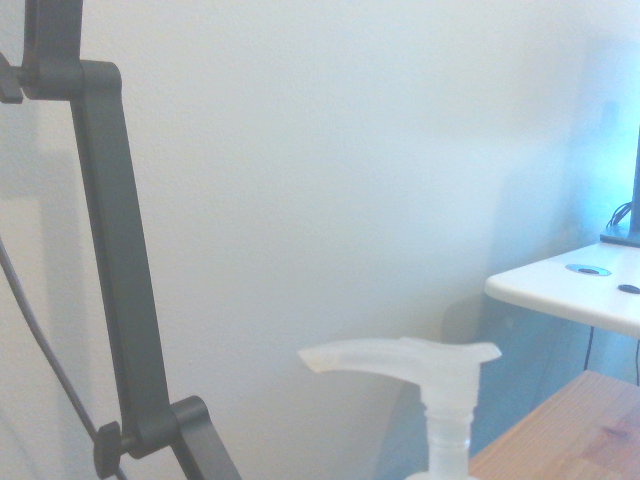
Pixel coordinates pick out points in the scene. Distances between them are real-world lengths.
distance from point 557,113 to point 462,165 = 321 millimetres
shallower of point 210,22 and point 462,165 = Point 210,22
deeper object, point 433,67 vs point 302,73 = Point 433,67
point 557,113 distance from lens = 1112 millimetres
